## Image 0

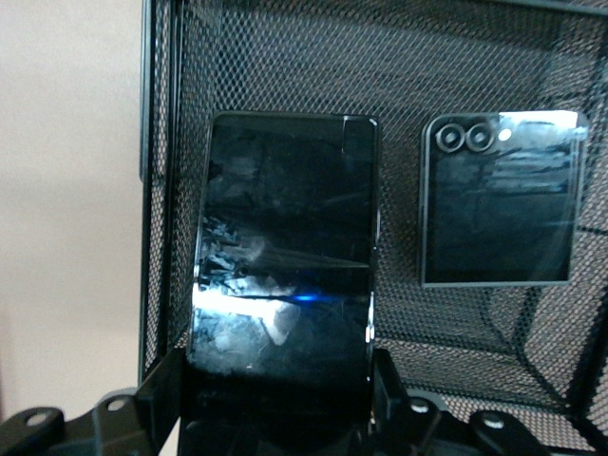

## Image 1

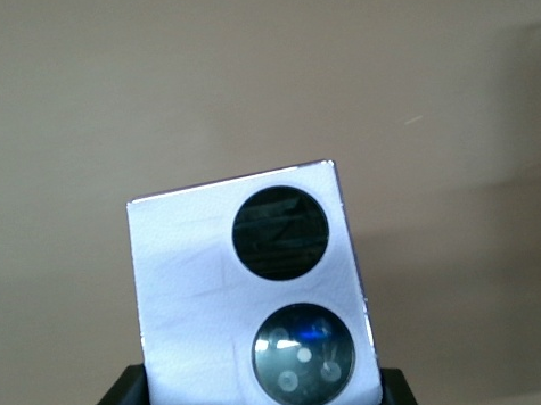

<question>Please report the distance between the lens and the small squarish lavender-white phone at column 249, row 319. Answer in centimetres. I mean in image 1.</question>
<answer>about 13.8 cm</answer>
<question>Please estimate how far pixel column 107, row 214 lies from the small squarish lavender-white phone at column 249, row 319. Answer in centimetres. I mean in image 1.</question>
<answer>about 30.6 cm</answer>
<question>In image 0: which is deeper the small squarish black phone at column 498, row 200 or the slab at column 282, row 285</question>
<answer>the small squarish black phone</answer>
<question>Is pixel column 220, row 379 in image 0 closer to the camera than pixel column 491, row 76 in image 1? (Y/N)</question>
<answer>Y</answer>
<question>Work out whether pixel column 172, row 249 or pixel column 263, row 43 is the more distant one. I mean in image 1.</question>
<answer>pixel column 263, row 43</answer>
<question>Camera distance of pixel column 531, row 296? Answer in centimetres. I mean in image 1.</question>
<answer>about 41.8 cm</answer>
